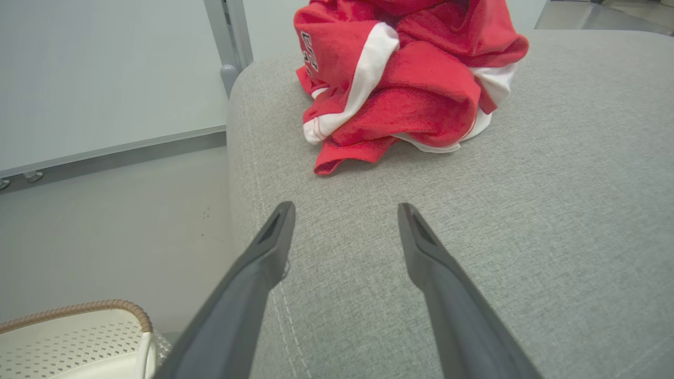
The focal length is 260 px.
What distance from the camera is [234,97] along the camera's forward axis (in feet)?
1.21

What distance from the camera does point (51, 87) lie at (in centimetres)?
52.6

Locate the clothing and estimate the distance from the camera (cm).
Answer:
(416, 79), 16.4 cm

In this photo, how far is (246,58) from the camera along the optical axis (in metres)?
0.63

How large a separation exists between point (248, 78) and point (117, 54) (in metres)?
0.41

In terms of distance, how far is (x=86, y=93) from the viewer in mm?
559

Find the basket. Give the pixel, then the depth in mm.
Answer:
[79,308], 312 mm

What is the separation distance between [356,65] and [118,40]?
24.68 inches

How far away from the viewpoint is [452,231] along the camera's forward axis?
16.2 cm

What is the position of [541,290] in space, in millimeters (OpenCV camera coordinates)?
(115, 57, 140)

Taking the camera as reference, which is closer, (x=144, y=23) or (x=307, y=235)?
(x=307, y=235)

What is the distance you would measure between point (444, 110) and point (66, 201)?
2.918 feet

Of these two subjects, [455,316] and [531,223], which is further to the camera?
[531,223]

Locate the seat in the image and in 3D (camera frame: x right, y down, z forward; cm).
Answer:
(526, 211), at (12.9, 1.5, 17.1)

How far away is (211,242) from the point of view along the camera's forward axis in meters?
0.56

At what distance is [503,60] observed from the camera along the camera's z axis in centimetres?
18.1

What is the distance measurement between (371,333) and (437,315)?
81 mm

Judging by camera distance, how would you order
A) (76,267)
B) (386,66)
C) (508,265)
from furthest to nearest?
(76,267) > (386,66) > (508,265)

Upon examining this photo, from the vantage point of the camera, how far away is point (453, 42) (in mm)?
172

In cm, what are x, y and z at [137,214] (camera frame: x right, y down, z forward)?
(-47.1, 6.1, 60.5)
